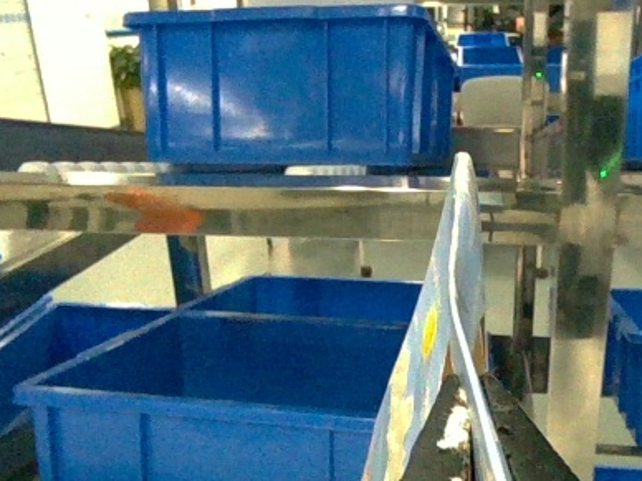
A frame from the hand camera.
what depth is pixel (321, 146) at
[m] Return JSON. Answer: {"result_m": 0.767}
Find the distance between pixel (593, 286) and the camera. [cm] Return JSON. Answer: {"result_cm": 44.5}
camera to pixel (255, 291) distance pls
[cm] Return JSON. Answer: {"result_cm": 136.2}
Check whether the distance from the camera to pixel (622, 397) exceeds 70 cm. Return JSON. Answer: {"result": true}
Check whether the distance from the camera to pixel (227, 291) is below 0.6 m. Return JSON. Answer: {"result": false}
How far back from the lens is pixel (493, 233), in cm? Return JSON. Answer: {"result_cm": 45.4}
